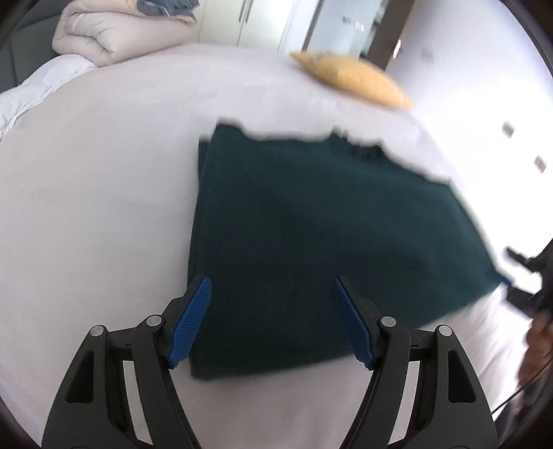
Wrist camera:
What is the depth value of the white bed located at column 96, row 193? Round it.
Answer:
I'd estimate 7in.
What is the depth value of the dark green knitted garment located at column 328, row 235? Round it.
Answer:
I'd estimate 8in.
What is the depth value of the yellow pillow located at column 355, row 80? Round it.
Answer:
I'd estimate 23in.
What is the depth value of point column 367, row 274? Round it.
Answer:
I'd estimate 7in.
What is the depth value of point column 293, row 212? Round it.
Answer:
I'd estimate 8in.
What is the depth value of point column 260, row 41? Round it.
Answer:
I'd estimate 58in.
